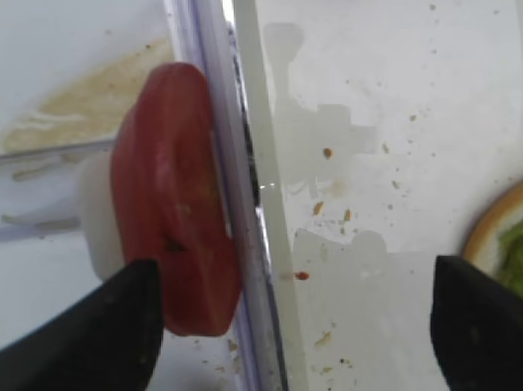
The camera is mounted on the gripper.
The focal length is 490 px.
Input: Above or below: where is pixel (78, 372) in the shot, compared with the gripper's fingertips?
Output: Below.
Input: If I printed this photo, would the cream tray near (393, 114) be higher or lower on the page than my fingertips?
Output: Higher.
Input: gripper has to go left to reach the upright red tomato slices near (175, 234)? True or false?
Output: True.
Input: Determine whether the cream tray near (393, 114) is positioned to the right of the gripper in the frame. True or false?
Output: True.
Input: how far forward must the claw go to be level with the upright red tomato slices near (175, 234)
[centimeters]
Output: 2.2
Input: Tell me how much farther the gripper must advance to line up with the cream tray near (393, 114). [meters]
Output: 0.089
